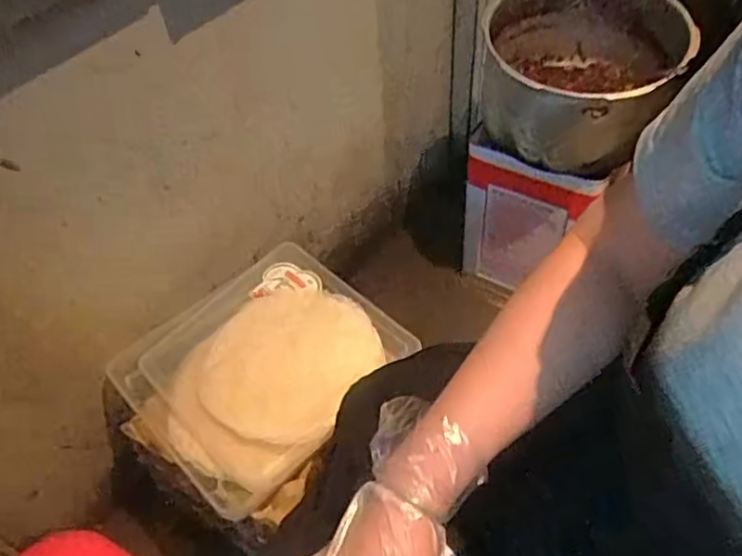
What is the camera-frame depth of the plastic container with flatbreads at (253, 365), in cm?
91.7
